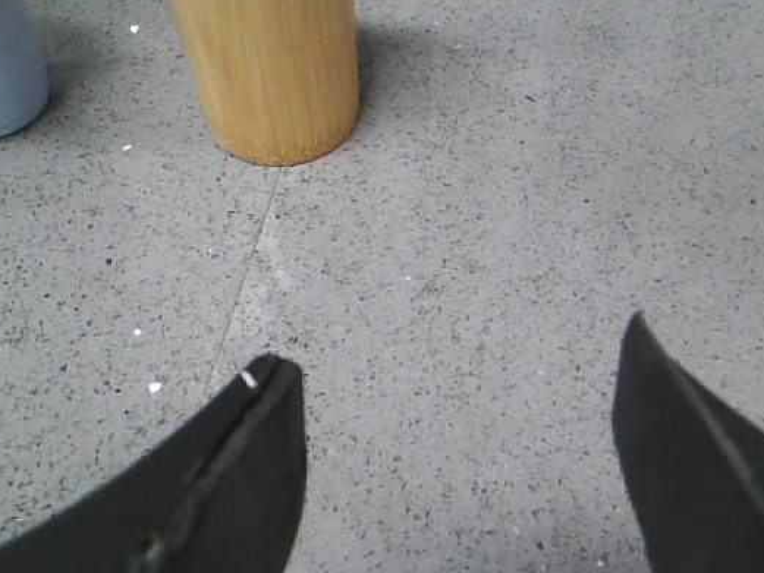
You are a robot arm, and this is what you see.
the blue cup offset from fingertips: left: 20.5 centimeters / up: 1.6 centimeters / forward: 24.2 centimeters
